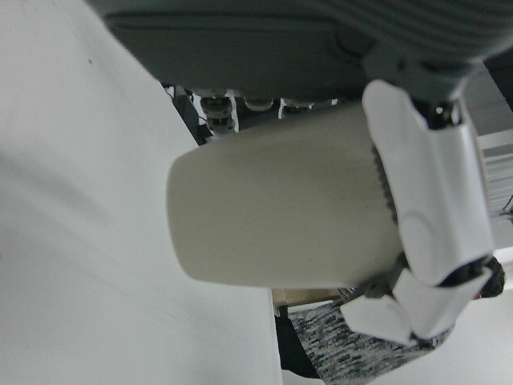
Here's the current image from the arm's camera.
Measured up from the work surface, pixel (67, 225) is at 0 millimetres.
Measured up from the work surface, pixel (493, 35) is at 266 millimetres.
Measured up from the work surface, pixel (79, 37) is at 0 millimetres.
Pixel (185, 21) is 214 millimetres above the work surface.
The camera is 233 millimetres above the work surface.
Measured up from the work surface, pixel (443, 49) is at 258 millimetres.
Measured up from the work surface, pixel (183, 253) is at 181 millimetres.
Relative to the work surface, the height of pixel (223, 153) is 205 millimetres.
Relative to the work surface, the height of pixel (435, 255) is 255 millimetres.
